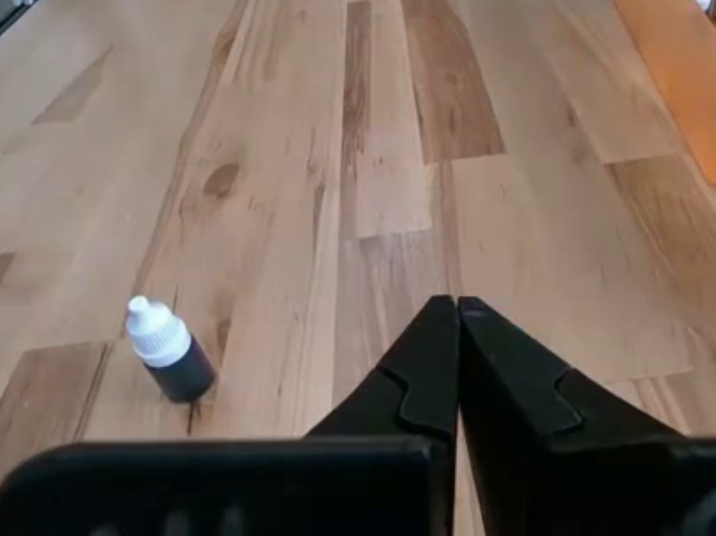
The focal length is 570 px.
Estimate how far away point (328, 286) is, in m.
0.247
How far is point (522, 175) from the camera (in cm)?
28.8
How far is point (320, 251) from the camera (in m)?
0.265
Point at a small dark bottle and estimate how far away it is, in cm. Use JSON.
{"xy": [168, 349], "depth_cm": 19.4}
